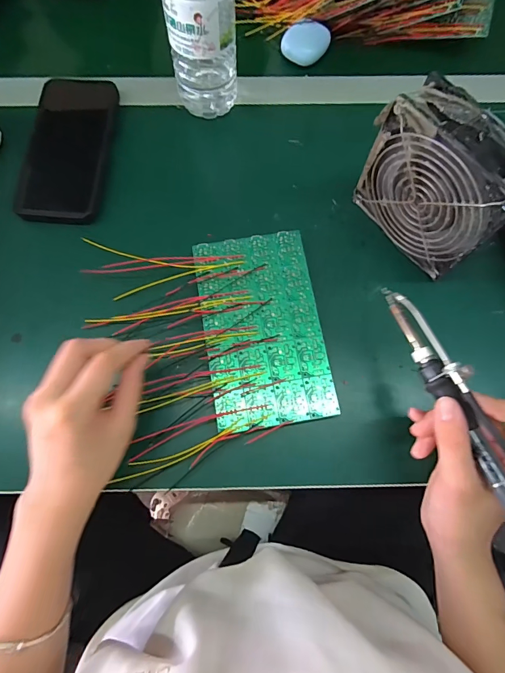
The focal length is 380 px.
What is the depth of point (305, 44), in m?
0.425
